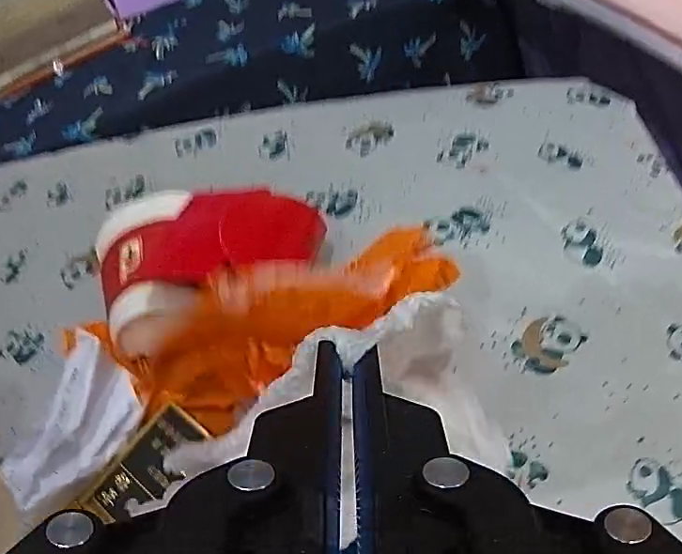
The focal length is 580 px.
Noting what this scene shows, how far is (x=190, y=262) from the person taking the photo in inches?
10.70

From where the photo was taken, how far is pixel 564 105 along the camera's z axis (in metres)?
0.397

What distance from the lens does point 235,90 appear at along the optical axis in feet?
2.030

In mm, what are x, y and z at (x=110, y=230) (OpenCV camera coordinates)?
(-135, -25, 321)

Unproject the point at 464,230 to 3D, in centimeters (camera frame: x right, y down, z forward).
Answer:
(7.0, -2.6, 32.7)

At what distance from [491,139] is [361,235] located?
4.77 inches

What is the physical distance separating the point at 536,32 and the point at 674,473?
674 mm

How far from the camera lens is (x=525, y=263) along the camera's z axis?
11.92 inches

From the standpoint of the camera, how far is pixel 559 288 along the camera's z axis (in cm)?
28.7

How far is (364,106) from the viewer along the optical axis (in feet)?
1.424

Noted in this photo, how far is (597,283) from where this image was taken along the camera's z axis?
0.935 ft

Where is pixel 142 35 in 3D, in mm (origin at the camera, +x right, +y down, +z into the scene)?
(-278, -329, 724)

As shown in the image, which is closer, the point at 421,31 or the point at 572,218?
the point at 572,218

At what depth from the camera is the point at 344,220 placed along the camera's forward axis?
0.351 metres

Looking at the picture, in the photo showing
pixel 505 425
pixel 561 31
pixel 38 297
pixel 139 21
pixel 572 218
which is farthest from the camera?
pixel 139 21

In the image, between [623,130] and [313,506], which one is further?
[623,130]

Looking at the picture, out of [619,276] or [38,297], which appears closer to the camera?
[619,276]

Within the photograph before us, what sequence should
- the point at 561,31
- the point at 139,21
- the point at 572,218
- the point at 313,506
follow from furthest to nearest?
the point at 139,21 > the point at 561,31 > the point at 572,218 > the point at 313,506

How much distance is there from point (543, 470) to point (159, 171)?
0.345 m

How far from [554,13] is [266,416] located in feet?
2.415

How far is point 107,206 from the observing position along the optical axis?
1.362 feet

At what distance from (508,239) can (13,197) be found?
414 mm

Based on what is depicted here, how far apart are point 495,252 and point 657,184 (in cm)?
12.3
